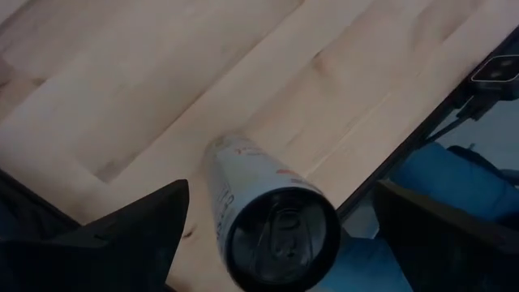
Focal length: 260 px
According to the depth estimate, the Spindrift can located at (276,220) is 0.120 meters from the camera.
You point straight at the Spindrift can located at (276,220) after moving 0.003 meters to the left and 0.016 meters down.
